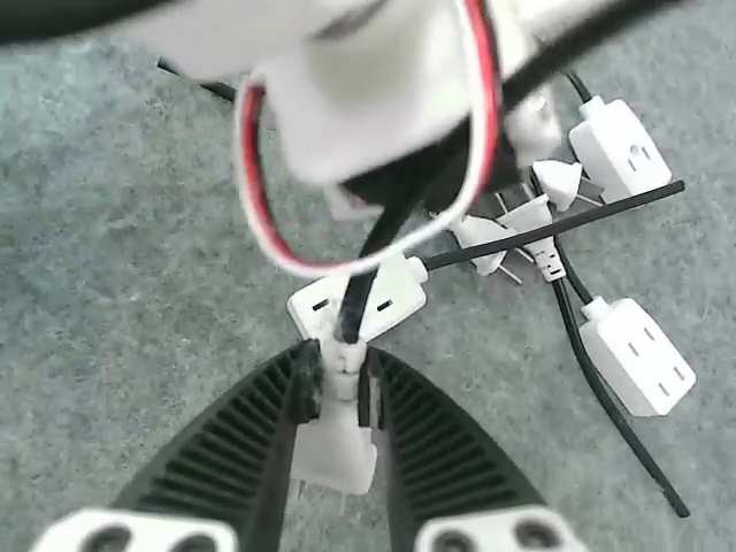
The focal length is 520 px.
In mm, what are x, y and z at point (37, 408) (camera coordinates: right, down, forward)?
(-114, 48, 183)

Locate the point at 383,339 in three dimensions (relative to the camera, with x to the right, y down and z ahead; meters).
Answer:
(0.009, 0.029, 0.222)

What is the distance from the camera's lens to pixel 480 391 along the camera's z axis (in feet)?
0.750

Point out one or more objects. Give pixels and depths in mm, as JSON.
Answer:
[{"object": "white plug", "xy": [334, 443], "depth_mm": 131}]

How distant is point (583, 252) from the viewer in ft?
0.847

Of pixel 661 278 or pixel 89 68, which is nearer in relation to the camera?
pixel 89 68

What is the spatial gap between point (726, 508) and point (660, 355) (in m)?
0.088

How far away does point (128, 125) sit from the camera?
0.211m

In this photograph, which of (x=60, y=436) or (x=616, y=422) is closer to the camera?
(x=60, y=436)

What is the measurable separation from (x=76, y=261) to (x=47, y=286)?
1.3 centimetres

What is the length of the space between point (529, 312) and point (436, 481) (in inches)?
6.67

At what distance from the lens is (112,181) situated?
0.673ft

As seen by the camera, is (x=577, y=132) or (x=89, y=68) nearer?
(x=89, y=68)

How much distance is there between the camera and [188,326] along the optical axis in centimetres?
20.2

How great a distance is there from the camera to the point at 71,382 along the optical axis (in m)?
0.187

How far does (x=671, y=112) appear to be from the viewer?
29.4 centimetres

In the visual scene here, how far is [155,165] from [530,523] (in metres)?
0.190

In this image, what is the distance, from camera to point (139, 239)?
20.4 centimetres
